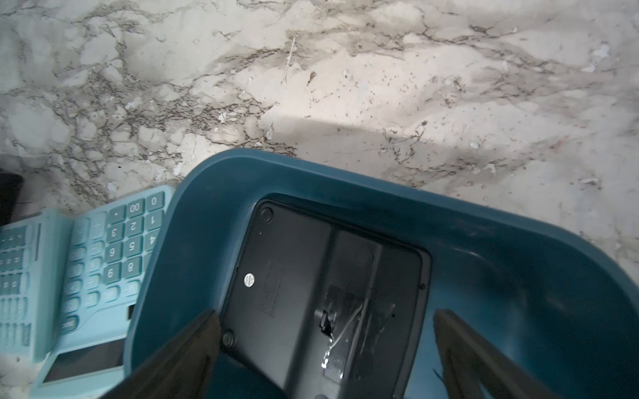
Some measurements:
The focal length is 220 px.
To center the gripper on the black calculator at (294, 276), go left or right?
Left

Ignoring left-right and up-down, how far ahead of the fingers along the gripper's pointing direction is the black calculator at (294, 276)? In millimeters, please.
About 57 mm

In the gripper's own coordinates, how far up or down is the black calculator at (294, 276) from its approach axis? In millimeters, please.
Down: 30 mm

